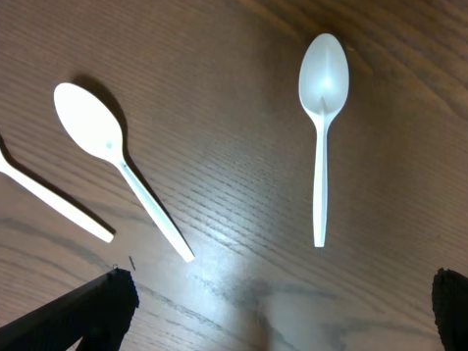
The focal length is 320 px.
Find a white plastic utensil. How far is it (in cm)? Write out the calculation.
Pixel: (324, 73)
Edges: (324, 33), (324, 244)
Size in pixels = 244 - 33 = 211 px
True size ≈ 16.8 cm
Distance from the camera = focal length · true size / size in pixels = 320 · 16.8 / 211 = 25.5 cm
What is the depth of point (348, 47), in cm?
24.5
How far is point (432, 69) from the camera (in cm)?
24.8
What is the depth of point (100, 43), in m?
0.24
